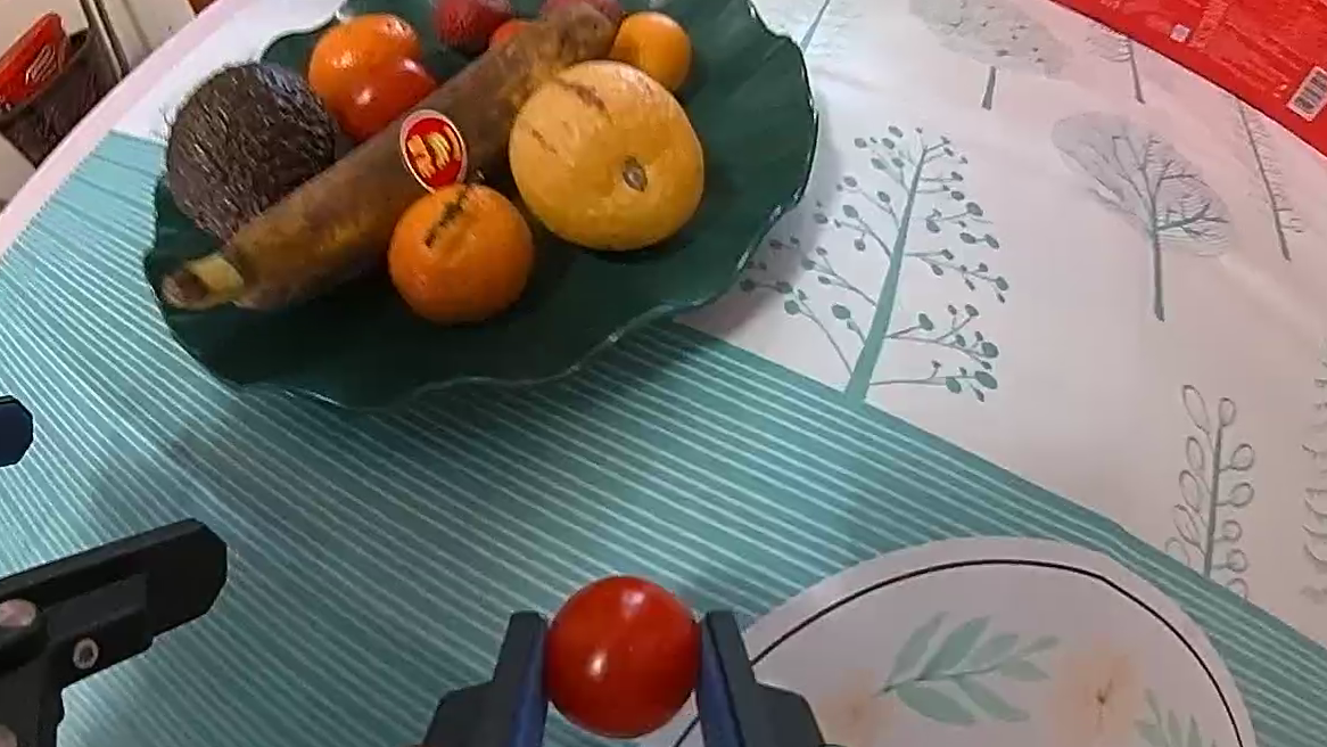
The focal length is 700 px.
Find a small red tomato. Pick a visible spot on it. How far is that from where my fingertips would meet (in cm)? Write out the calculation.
Where the fingertips would meet: at (626, 643), depth ≈ 12.9 cm
Small red tomato: at (621, 655), depth ≈ 10.9 cm
Forward = object depth − fingertip depth = 10.9 − 12.9 = -2.0 cm
Right of the fingertips ≈ -0.1 cm
Down from the fingertips ≈ -0.4 cm
Straight-line distance = √(forward² + right² + down²) = √((-2.0)² + (-0.1)² + (-0.4)²) = 2.0 cm
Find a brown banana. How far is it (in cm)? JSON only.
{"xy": [389, 170], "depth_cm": 18.1}
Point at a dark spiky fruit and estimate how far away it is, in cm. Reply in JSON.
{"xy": [248, 146], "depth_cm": 17.6}
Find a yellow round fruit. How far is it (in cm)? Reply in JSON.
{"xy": [607, 156], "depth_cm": 16.5}
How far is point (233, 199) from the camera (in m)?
0.180
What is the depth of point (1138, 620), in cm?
15.0
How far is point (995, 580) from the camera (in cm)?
15.9
